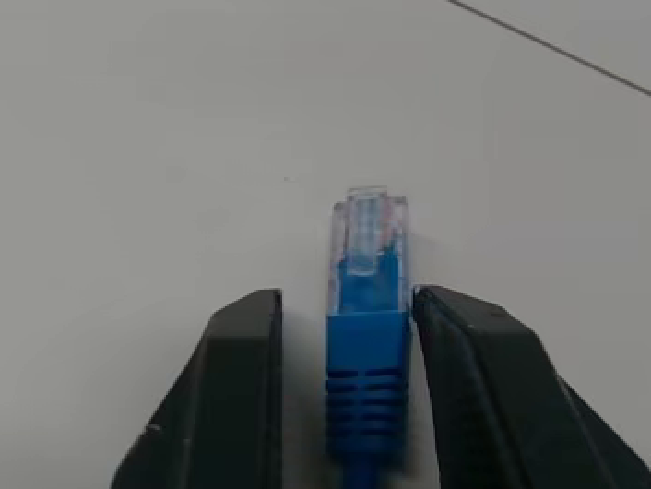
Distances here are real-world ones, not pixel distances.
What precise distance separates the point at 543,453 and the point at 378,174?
0.222ft

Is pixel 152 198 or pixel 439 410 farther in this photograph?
pixel 152 198

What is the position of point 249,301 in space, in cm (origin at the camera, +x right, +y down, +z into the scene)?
(-0.9, 0.7, 8.5)

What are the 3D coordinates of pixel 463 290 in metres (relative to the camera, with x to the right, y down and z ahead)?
(0.021, 0.007, 0.111)

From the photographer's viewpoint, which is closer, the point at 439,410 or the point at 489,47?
the point at 439,410

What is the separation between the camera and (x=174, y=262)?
10.9 cm

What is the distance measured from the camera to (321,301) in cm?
10.9

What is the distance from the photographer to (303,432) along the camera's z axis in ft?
0.318

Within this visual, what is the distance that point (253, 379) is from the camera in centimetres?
6.9

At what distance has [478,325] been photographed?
0.079 meters

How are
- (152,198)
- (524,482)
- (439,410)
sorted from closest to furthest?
(524,482) → (439,410) → (152,198)

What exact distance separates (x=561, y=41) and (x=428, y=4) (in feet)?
0.091

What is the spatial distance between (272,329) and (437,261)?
4.4 centimetres

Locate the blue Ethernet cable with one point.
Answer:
(362, 320)

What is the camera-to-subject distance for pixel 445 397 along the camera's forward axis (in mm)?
81

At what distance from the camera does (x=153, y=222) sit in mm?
112

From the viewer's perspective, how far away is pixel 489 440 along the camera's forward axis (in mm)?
68

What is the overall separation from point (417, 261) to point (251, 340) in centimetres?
4.7
